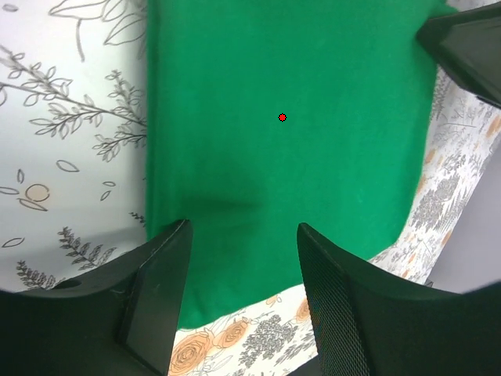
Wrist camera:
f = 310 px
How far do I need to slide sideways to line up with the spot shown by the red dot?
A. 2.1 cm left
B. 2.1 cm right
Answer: B
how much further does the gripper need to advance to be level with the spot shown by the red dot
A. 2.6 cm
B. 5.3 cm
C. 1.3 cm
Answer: B
